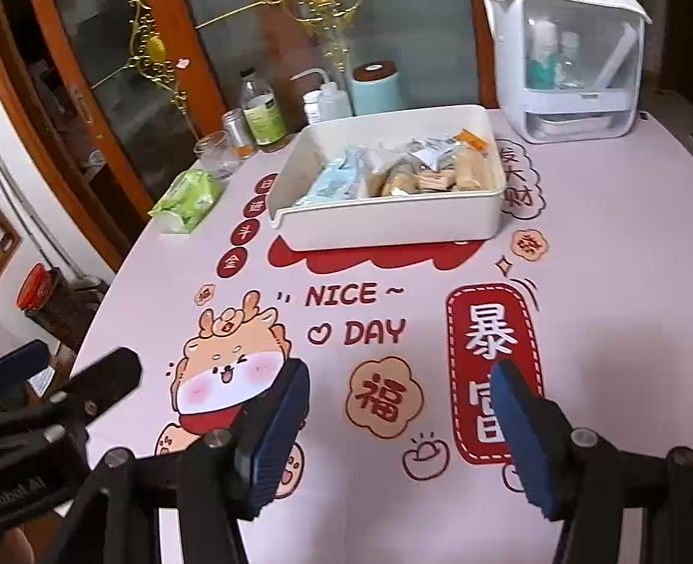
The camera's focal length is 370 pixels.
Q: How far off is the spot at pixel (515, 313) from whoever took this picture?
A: 0.375 m
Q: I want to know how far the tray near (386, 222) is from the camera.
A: 0.449 m
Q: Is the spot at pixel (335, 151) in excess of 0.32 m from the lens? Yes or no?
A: Yes
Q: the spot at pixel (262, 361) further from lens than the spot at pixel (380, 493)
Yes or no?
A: Yes
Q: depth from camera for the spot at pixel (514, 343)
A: 0.353 m
